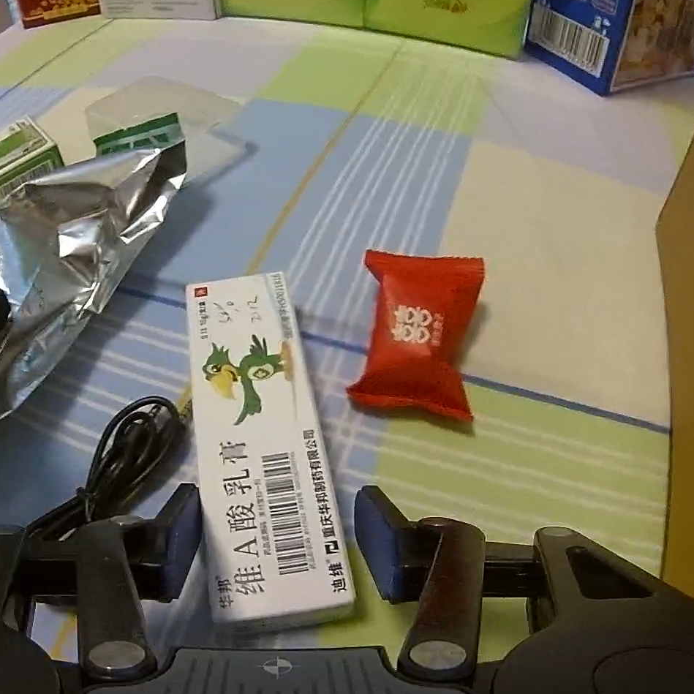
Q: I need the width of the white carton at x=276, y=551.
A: 3.7 cm
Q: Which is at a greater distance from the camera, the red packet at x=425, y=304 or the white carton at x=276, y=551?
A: the red packet
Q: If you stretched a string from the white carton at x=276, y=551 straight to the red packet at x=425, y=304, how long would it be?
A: 10.4 cm
